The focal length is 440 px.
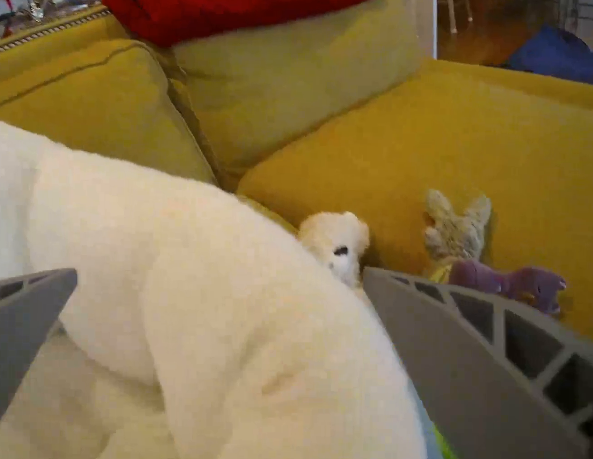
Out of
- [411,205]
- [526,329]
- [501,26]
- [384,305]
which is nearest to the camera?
[526,329]

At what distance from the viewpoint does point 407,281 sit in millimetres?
102

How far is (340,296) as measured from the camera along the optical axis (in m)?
0.22

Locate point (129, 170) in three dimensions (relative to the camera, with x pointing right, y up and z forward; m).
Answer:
(-0.115, 0.038, 0.295)

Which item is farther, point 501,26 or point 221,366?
point 501,26

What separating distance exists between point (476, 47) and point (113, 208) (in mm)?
3281

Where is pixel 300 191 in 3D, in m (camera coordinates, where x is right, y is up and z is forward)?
(0.010, 0.050, 0.630)

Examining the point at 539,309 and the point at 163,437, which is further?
the point at 539,309

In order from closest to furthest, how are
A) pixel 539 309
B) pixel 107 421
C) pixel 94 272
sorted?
pixel 94 272 < pixel 107 421 < pixel 539 309

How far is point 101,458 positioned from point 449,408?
26.7cm

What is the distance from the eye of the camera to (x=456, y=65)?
41.31 inches

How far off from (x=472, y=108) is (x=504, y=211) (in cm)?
30.4

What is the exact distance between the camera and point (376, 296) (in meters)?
0.11

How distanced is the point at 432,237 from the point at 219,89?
1.412 feet

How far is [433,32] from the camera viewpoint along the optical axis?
260.8cm

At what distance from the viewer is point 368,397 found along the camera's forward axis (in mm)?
183

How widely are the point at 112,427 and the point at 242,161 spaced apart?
51.8cm

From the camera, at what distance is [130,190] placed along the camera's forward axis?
0.28 m

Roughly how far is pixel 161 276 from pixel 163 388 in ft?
0.20

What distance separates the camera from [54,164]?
29.1 centimetres

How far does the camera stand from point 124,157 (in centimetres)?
59.4

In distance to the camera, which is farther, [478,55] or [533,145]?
[478,55]

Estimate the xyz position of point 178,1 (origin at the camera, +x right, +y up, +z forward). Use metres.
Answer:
(-0.187, 0.375, 0.662)
